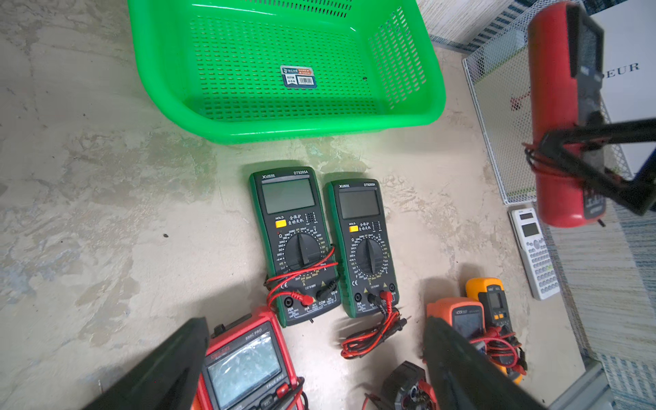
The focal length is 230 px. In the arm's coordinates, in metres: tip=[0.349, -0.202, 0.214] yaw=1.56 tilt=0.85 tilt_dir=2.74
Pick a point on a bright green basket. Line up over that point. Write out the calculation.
Bright green basket: at (284, 131)
Where the gripper would land: (252, 295)
Gap right in the picture ≈ 0.004 m
Gap up in the picture ≈ 0.146 m
Picture right, in the arm's axes = (cos(yaw), sin(yaw)) = (cos(1.56), sin(1.56)) = (0.011, 1.000)
Picture up, in the arm's axes = (-sin(yaw), cos(yaw)) = (-1.000, 0.011)
Move = gap right · picture right + gap up · picture up = 0.004 · (0.011, 1.000) + 0.146 · (-1.000, 0.011) = (-0.146, 0.006) m
Goal = tip + move = (0.349, -0.202) + (-0.146, 0.006) = (0.203, -0.196) m
Distance to move = √((-0.146)² + 0.006²) = 0.146 m
Lined up before the move (within 0.02 m)? 0.146 ≥ 0.02, so no
